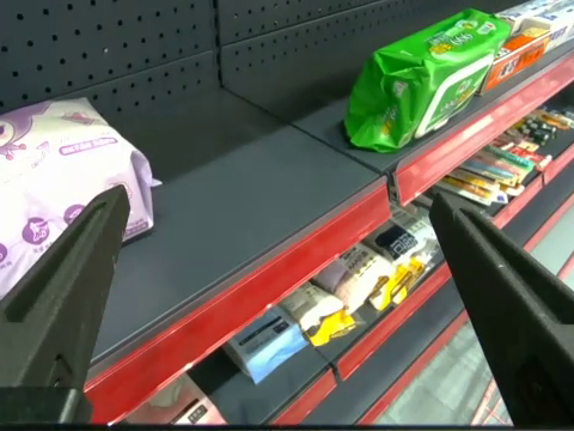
With the spot at x=339, y=103 as zero, what's the depth of the spot at x=339, y=352?
1) 0.18 m
2) 0.35 m
3) 0.65 m
4) 1.22 m
1) 0.18 m

I need to know if the spot at x=154, y=102 is closer than 0.3 m to the camera.
1) Yes
2) No
2) No

Answer this for the image: the spot at x=20, y=116 closer to the camera than the spot at x=273, y=335?
1) Yes
2) No
1) Yes

What's the 3D distance the spot at x=339, y=103 to the spot at x=273, y=335?
1) 0.12 m
2) 0.22 m
3) 0.41 m
4) 0.06 m
3) 0.41 m

